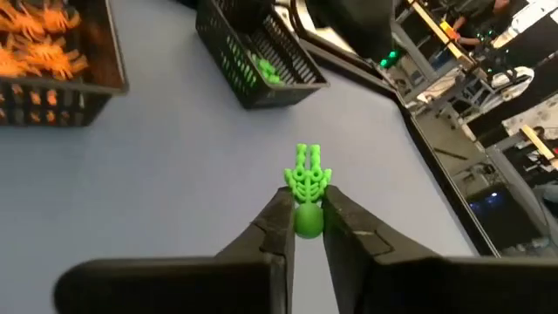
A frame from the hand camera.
(1) Under 0.02 m from my fingertips to the bright green skeleton trinket at (306, 188)?
Solution: yep
